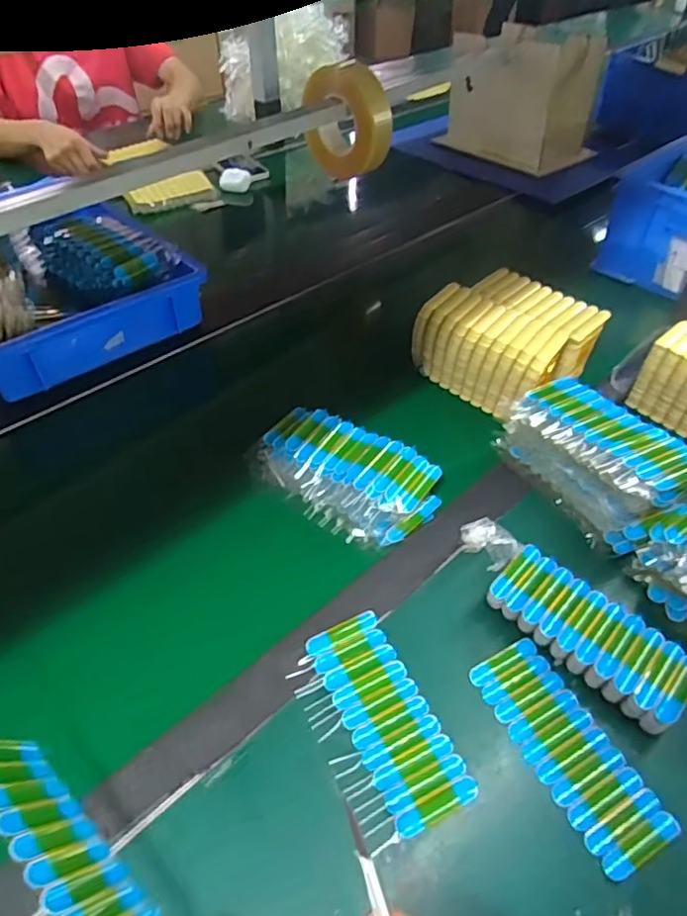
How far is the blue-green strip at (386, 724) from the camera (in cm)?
43.3
